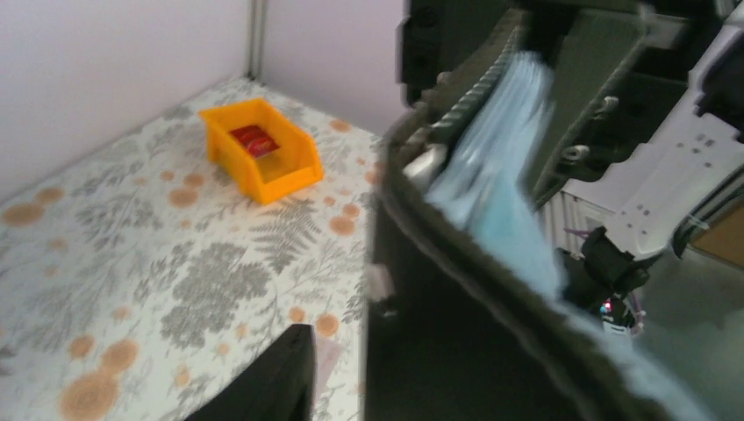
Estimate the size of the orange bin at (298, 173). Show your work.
True size ≈ 16.5 cm
Edge pixels: (214, 162), (311, 137)
Size in pixels = √((311 − 214)² + (162 − 137)²) = 100 px
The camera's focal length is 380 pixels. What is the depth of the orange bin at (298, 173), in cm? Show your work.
Distance = focal length × true size ÷ size in pixels = 380 × 16.5 ÷ 100 = 62.7 cm
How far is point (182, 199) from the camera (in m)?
0.55
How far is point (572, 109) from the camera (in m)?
0.10
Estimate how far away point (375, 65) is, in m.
0.81
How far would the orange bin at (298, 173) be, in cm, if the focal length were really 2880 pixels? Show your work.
Distance = focal length × true size ÷ size in pixels = 2880 × 16.5 ÷ 100 = 475.2 cm
